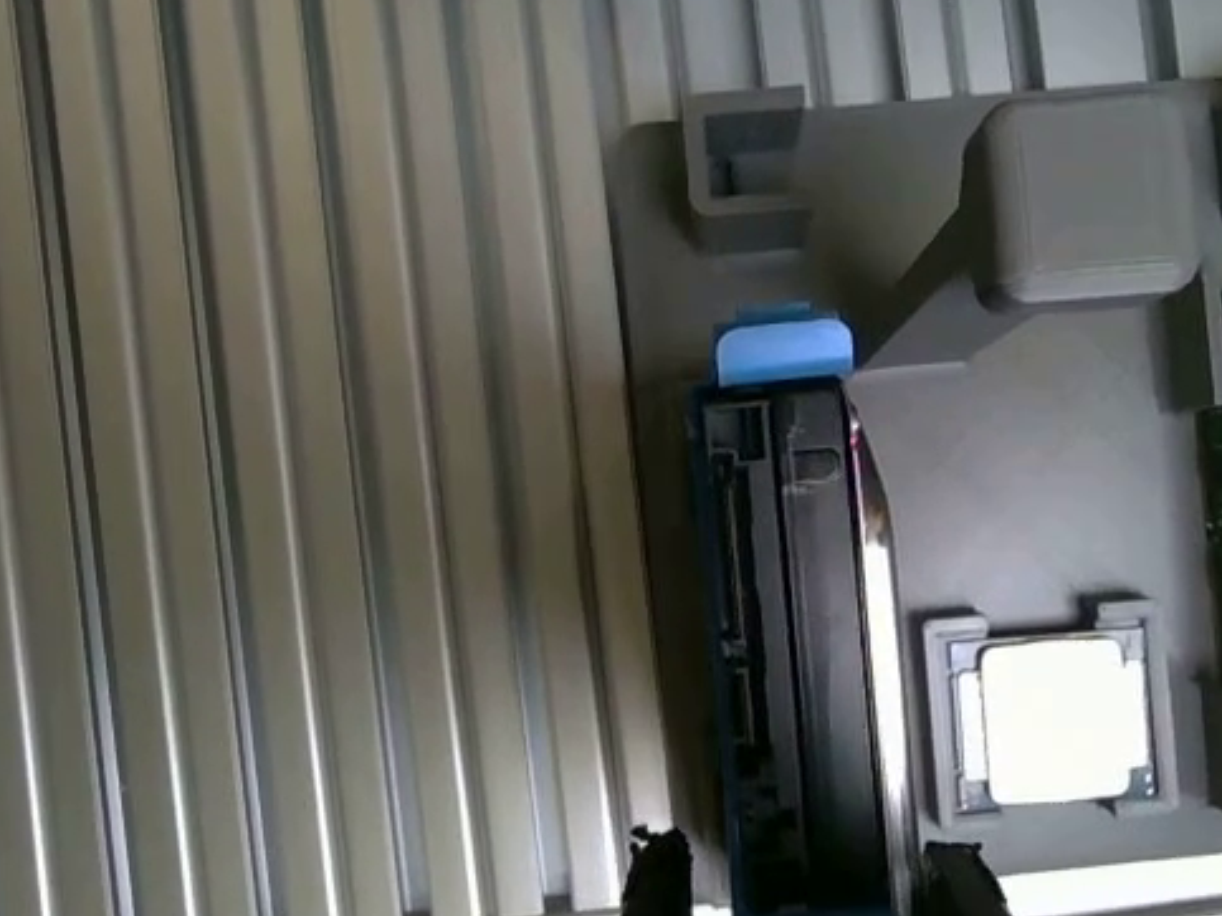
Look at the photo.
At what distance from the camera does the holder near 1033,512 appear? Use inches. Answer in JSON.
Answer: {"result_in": 10.7}
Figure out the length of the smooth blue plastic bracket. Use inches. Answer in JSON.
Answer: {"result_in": 0.6}
